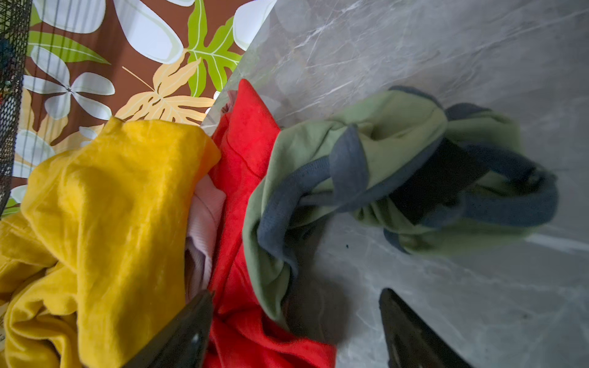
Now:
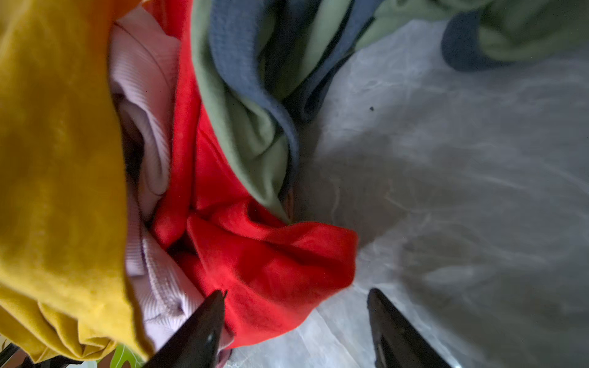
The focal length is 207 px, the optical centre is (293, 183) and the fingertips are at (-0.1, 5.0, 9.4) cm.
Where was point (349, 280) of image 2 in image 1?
out of view
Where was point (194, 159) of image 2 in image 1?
[226, 280]
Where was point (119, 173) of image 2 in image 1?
[181, 290]
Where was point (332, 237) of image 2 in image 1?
[319, 351]
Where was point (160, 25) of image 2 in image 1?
[213, 181]
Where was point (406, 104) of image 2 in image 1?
[368, 250]
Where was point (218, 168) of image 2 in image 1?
[242, 286]
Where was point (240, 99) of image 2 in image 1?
[266, 250]
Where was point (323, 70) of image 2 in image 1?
[316, 222]
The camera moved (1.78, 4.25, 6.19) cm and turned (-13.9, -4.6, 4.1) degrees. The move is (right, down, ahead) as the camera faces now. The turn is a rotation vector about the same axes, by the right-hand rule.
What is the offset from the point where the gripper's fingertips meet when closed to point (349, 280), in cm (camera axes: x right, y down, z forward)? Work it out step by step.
Same point in image 1: out of view, so can't triangulate
Estimated depth ~ 9.2 cm
Right of the camera ~ 2.5 cm
Down from the camera ~ 4.1 cm
Offset = (right, down, depth) - fingertips = (2.5, 4.1, 9.2) - (-0.1, 5.0, 9.4) = (2.6, -0.9, -0.2) cm
Between the fingers? maybe
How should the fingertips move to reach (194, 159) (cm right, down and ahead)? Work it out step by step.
Same point in image 1: (226, 280)
Lens distortion: small, but non-square pixels can throw off triangulation
Estimated depth ~ 10.7 cm
Right of the camera = (x - centre x) * depth / focal length = (194 - 293) * 10.7 / 207 = -5.1 cm
Down from the camera = (y - centre y) * depth / focal length = (159 - 183) * 10.7 / 207 = -1.2 cm
Offset = (right, down, depth) - fingertips = (-5.1, -1.2, 10.7) - (-0.1, 5.0, 9.4) = (-5.0, -6.2, 1.3) cm
Between the fingers? no
